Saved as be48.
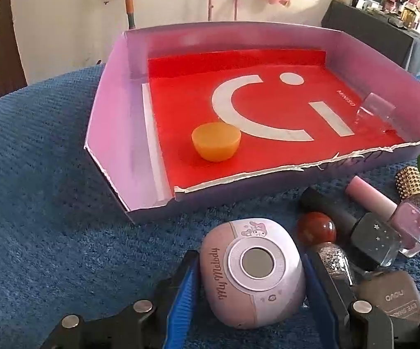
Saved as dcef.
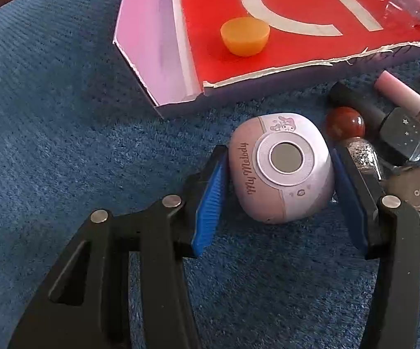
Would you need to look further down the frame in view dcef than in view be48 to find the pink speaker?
no

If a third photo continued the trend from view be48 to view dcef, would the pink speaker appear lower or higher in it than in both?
higher

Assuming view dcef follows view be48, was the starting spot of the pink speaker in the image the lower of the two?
yes

